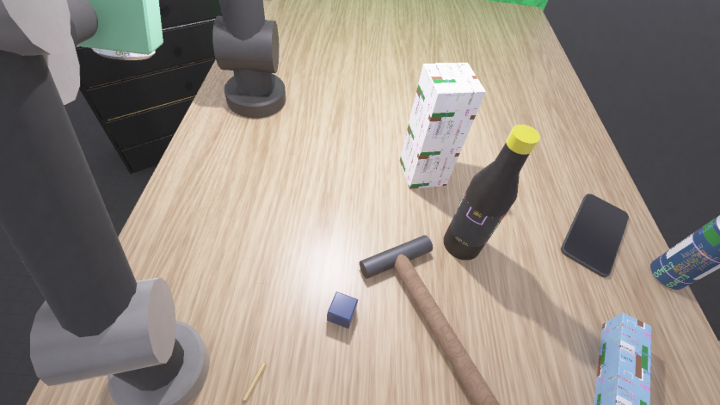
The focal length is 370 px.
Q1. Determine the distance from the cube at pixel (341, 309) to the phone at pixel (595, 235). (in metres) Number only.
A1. 0.443

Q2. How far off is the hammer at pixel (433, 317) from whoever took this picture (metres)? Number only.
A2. 0.480

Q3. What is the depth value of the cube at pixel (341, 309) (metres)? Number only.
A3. 0.469

